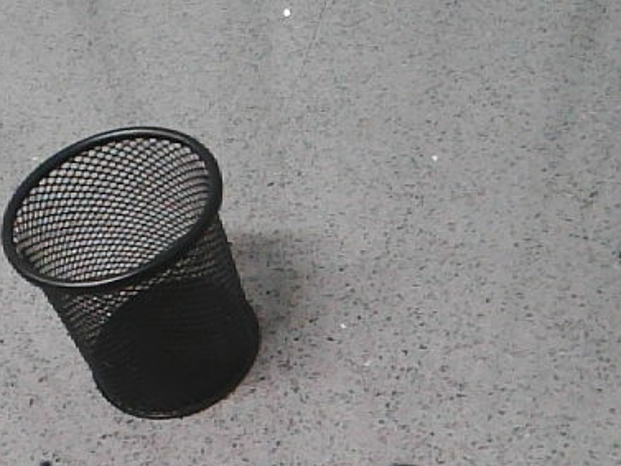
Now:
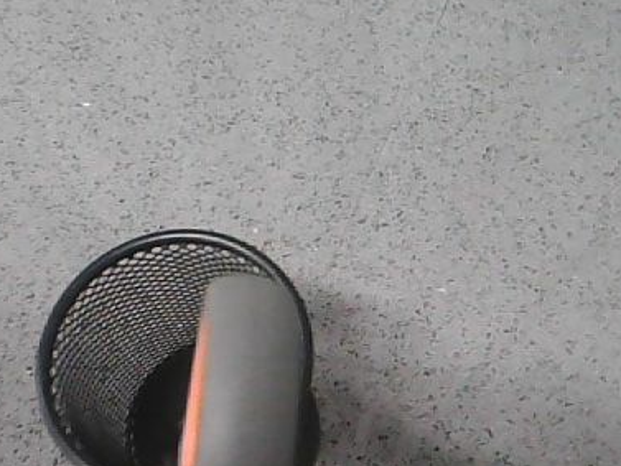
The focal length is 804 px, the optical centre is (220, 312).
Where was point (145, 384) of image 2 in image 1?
[104, 322]
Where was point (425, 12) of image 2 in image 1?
[296, 51]
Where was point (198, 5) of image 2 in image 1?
[119, 81]
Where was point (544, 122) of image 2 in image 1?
[400, 96]
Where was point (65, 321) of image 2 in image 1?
[22, 212]
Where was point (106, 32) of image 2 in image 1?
[47, 111]
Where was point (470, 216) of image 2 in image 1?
[355, 163]
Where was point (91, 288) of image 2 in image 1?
[42, 189]
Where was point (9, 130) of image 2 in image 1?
out of view
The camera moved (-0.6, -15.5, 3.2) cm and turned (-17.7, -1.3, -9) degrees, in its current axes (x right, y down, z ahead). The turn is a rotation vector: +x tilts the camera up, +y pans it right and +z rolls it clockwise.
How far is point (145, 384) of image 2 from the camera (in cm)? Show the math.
Same point in image 1: (104, 322)
Lens distortion: small
Without the rotation = (104, 322) rotated by (17.7, 1.3, 9) degrees = (138, 50)
Parallax in y = 50 − 384 = -334 px
Pixels from centre = 50 − 312 = -262 px
Depth = (focal length × move down − pixels from centre × move ahead) ÷ parallax = (804 × (-15.5) − (-262) × 3.2) ÷ (-334) = (-12462 − (-838.4)) ÷ (-334) = -11623.6 ÷ (-334) = 34.8 cm
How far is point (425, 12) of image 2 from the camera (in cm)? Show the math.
Same point in image 1: (296, 51)
Lens distortion: small
Without the rotation = (296, 51) rotated by (17.7, 1.3, 9) degrees = (397, -245)
Parallax in y = -245 − 12 = -257 px
Pixels from centre = -245 − 312 = -557 px
Depth = (focal length × move down − pixels from centre × move ahead) ÷ parallax = (804 × (-15.5) − (-557) × 3.2) ÷ (-257) = (-12462 − (-1782.4)) ÷ (-257) = -10679.6 ÷ (-257) = 41.6 cm
